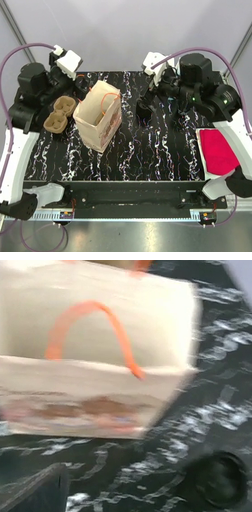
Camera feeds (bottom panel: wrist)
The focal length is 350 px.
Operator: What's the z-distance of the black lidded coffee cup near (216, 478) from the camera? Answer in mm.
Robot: Estimated at 552 mm.
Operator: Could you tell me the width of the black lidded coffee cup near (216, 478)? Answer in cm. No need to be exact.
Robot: It's about 11 cm across.
